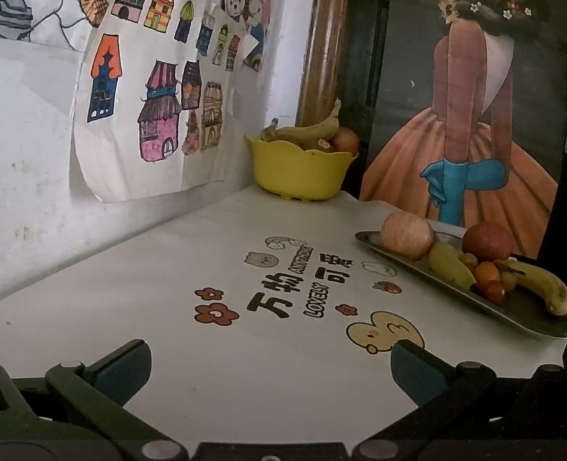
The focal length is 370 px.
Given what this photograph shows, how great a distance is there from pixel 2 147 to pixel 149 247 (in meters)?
0.179

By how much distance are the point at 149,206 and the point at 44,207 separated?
0.161 m

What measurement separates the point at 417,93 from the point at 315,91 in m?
0.343

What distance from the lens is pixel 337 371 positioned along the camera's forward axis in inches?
8.23

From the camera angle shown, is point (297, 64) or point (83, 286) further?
point (297, 64)

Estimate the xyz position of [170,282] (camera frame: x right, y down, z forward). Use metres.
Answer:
(-0.090, 0.041, 0.284)

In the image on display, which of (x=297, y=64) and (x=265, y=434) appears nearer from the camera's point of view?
(x=265, y=434)

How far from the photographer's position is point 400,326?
10.87 inches

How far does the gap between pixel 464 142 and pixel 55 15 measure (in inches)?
38.96

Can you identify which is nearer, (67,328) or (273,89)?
(67,328)

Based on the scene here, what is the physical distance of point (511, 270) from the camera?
36.6cm

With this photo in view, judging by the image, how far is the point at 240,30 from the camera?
0.526 meters

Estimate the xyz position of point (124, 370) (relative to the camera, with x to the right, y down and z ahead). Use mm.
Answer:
(-52, 46, 108)

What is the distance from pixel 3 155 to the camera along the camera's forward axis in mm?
194

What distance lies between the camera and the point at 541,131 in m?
0.862

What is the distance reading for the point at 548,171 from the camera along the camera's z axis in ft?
2.895

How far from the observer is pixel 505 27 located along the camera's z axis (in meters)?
0.812

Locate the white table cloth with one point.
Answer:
(177, 259)
